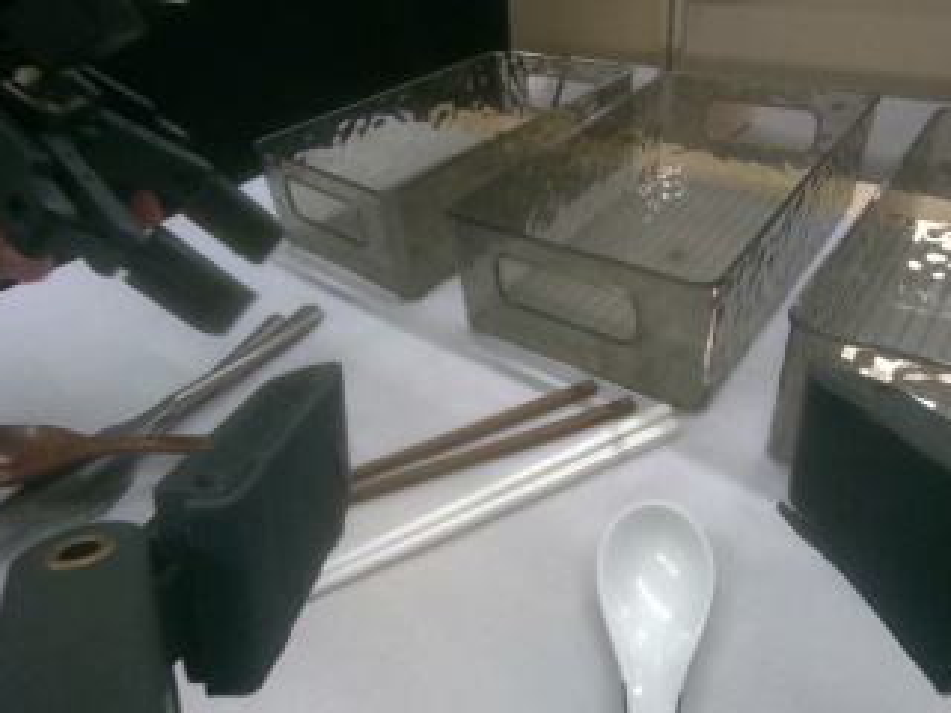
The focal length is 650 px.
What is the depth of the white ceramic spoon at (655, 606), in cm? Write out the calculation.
True span ≈ 3.9 cm
Edge pixels: (601, 606), (711, 606)
Apparent span = 711 - 601 = 110 px
Distance from the camera = focal length × true span / apparent span = 650 × 3.9 / 110 = 23.0 cm
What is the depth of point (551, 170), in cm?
41.4
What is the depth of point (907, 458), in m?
0.074
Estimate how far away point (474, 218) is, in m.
0.334
